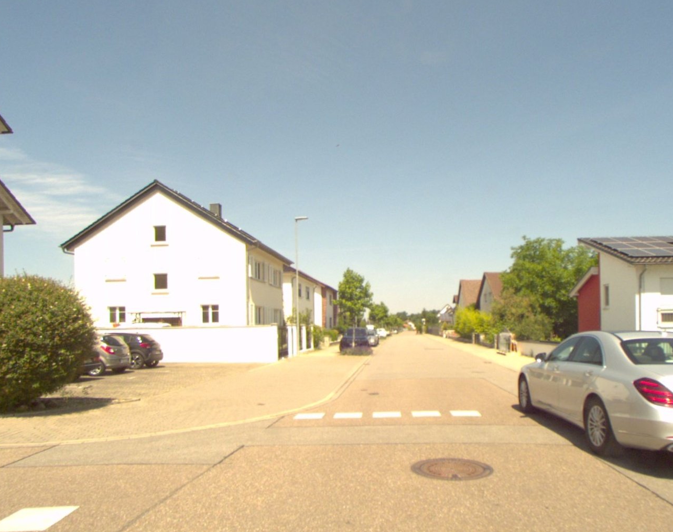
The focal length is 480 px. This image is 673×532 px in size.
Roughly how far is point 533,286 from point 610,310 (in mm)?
21123

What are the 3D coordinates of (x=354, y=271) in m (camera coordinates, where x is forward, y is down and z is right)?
(29.40, 0.46, 1.18)

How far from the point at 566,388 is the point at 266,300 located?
88.6 feet

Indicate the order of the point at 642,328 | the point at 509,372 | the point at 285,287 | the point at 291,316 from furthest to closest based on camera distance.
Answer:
the point at 285,287
the point at 291,316
the point at 642,328
the point at 509,372

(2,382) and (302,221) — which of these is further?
(302,221)

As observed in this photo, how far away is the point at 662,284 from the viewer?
20.6 m

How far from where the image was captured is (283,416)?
30.2 feet

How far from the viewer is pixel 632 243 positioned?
79.8 feet

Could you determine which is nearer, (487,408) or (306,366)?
(487,408)

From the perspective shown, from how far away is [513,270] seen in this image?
4684 centimetres

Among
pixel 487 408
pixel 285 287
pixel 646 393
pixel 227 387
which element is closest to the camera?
pixel 646 393

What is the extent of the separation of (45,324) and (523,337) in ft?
77.2

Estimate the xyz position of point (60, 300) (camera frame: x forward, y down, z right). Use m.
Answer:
(9.08, 0.68, -5.04)

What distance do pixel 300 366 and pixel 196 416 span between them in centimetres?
1179

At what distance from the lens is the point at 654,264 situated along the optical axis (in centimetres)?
2015

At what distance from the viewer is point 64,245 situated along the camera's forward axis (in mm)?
29680

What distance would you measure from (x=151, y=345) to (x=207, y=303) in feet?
29.1

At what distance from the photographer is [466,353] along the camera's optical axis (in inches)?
1209

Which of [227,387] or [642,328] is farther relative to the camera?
[642,328]

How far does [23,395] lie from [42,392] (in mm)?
281

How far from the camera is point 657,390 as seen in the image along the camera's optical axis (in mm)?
4289

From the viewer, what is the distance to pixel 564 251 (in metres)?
45.4

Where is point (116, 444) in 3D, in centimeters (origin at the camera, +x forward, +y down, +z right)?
(737, 279, -342)
